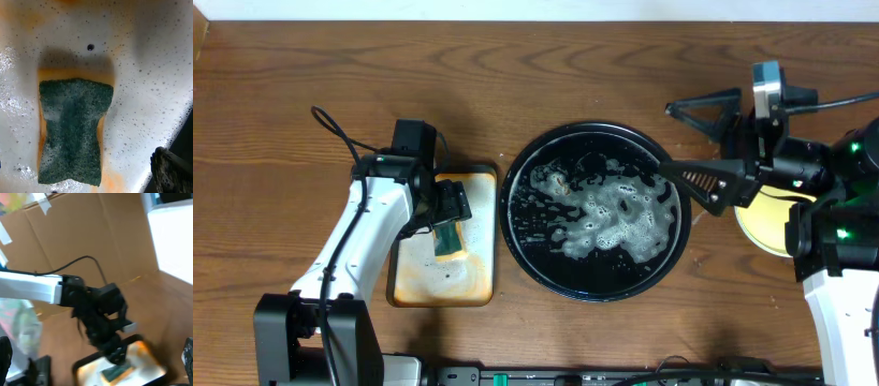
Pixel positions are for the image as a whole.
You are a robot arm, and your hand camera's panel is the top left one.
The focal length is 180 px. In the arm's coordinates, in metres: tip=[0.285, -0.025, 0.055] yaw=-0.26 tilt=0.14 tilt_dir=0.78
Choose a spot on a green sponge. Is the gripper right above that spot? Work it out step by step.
Green sponge: at (74, 130)
Where the gripper would land: (70, 122)
Offset right in the image ~ 0.003 m
Offset up in the image ~ -0.007 m
Image right, in the arm's axes = (cos(yaw), sin(yaw)) = (cos(-0.26), sin(-0.26)) = (0.966, -0.257)
Image up, in the arm's axes = (-sin(yaw), cos(yaw)) = (0.257, 0.966)
Move = offset right * image right + offset up * image up = 0.003 * (0.966, -0.257) + (-0.007) * (0.257, 0.966) = (0.001, -0.008) m
Target = tip + move = (0.285, -0.025) + (0.001, -0.008) = (0.286, -0.033) m
Distance to move = sqrt(0.001**2 + (-0.008)**2) = 0.008 m
Lined up (within 0.02 m)? 0.008 < 0.02, so yes
